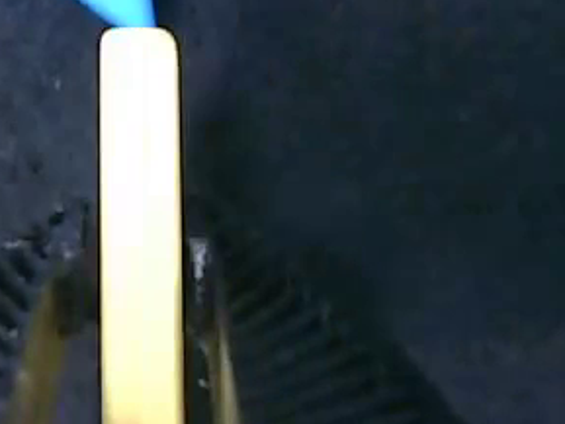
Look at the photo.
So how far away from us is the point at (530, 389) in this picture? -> 0.163 m.
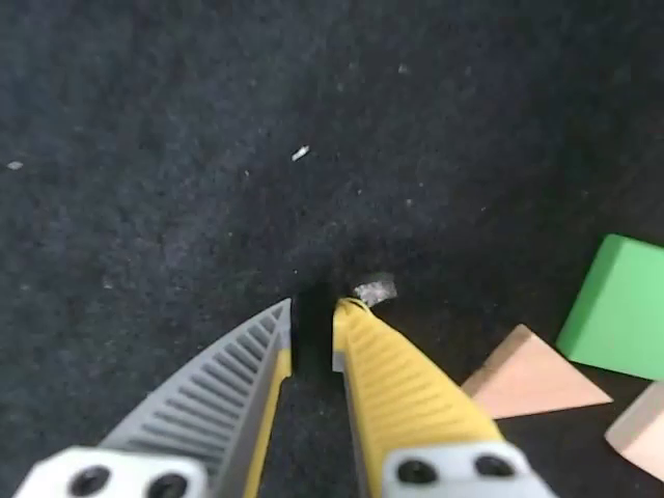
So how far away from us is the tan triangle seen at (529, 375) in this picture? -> 0.130 m.
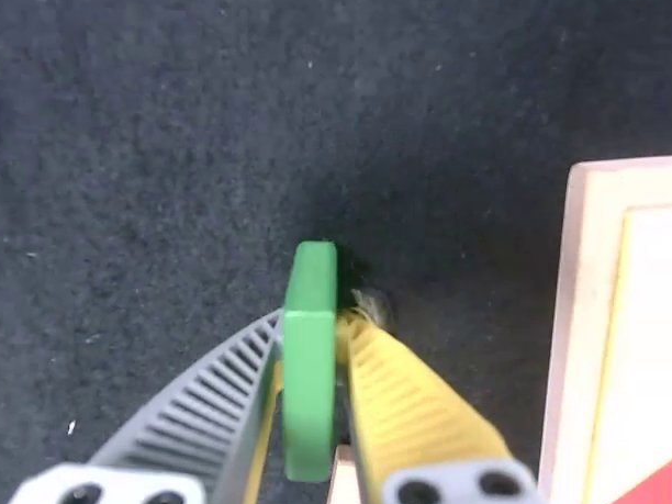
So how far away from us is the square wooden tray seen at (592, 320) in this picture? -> 0.127 m.
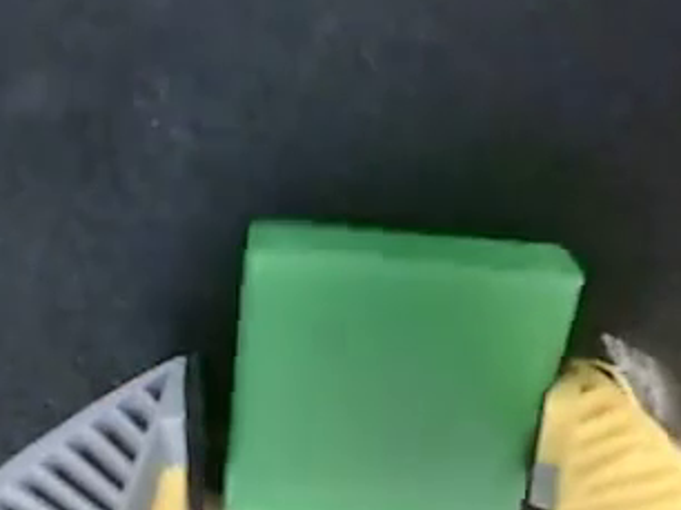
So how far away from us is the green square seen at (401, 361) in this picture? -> 0.109 m.
